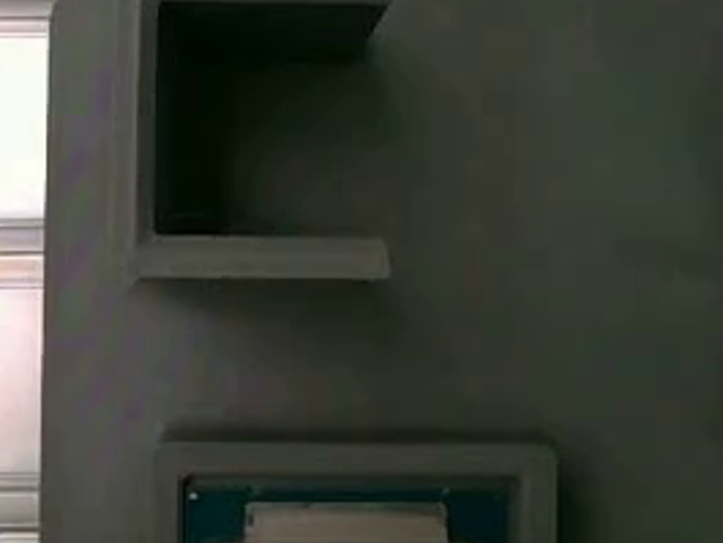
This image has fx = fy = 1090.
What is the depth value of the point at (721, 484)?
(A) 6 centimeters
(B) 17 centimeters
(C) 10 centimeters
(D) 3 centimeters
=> B
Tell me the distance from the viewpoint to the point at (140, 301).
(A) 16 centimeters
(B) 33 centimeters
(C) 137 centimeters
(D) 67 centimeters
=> A
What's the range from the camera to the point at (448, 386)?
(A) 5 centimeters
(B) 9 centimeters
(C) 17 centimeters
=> C
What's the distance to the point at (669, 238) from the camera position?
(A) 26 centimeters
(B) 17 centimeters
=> B
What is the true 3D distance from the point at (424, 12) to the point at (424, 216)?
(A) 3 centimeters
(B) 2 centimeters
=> A
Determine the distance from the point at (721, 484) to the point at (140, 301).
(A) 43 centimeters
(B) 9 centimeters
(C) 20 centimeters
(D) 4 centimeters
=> B
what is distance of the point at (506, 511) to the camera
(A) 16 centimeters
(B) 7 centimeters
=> A
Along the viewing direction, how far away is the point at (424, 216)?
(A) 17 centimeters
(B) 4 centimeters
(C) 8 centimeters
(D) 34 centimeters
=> A
